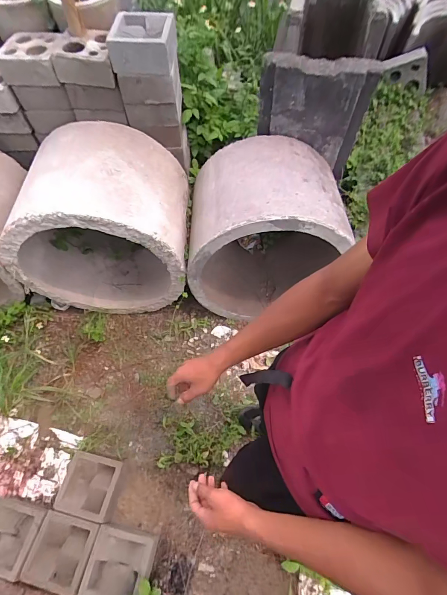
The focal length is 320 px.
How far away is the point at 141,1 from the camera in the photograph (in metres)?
1.991

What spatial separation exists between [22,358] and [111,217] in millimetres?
886

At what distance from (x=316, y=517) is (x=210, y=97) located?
61.97 inches

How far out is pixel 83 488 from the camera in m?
1.212

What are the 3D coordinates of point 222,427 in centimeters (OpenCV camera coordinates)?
(-0.3, 55.0, 136.5)

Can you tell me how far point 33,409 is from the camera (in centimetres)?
140.2

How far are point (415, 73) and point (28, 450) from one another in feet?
8.384

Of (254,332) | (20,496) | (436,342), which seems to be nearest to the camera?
(436,342)

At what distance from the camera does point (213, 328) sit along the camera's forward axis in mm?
1593

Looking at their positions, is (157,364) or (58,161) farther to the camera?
(157,364)

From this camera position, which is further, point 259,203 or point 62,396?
point 62,396

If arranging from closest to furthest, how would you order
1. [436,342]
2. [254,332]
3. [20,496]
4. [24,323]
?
[436,342] < [254,332] < [20,496] < [24,323]

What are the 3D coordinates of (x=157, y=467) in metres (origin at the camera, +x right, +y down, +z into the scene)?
(-0.266, 0.691, 1.307)

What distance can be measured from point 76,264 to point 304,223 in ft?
3.562

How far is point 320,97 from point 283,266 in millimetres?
892

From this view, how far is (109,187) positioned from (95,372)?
0.852 m

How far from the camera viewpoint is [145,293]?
1.659 m

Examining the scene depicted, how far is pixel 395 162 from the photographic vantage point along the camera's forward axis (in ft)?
4.737

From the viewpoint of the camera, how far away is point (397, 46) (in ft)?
5.732

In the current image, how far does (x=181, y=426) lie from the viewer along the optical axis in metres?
1.370

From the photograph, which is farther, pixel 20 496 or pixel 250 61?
pixel 250 61

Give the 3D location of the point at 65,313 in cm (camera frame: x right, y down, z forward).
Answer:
(-80.0, 7.9, 162.7)

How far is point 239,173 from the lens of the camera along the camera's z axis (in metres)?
1.234
